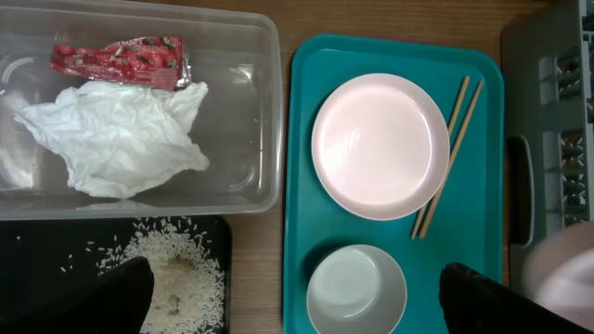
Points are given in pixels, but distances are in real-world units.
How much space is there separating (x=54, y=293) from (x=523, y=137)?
620 millimetres

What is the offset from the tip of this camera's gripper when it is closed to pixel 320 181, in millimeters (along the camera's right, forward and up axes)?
(29, 274, 17)

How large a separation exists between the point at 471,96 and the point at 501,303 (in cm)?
43.4

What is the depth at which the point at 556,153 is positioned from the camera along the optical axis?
1.240 ft

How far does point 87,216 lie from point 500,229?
49.3 cm

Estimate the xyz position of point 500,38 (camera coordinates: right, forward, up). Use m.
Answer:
(0.303, 0.444, 0.193)

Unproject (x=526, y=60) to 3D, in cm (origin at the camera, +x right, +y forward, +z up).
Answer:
(31.2, 40.6, 14.6)

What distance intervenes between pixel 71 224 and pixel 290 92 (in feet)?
0.980

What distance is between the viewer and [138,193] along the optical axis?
0.342 m

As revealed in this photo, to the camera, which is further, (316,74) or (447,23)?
(447,23)

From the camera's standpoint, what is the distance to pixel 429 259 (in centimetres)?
41.2

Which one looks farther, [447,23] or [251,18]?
[447,23]

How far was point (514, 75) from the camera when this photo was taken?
42.4 centimetres

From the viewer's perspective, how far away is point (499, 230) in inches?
16.36

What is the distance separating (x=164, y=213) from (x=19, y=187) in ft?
0.657

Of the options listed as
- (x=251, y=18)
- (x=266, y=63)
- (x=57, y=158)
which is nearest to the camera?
(x=251, y=18)

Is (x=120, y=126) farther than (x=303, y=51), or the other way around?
(x=303, y=51)

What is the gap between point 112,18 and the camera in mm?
274

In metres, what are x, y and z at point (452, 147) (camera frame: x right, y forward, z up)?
(0.217, 0.421, 0.028)

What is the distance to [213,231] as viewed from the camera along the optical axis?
0.365 metres

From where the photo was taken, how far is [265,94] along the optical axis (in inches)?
14.73

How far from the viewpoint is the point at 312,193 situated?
0.387m

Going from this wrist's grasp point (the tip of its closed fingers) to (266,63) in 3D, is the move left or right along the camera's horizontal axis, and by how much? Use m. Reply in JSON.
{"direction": "left", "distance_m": 0.031}

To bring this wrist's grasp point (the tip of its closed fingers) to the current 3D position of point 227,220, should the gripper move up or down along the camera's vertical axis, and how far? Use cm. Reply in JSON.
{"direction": "down", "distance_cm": 3.1}

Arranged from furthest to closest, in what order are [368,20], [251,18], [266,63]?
[368,20]
[266,63]
[251,18]

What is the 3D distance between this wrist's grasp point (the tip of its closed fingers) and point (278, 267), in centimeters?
30.1

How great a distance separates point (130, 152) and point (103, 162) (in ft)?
0.099
